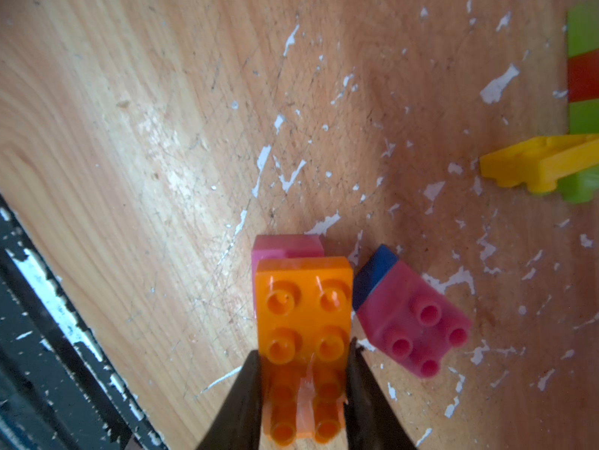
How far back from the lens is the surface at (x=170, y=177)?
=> roughly 0.115 m
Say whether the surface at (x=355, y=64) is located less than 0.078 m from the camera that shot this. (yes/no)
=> no
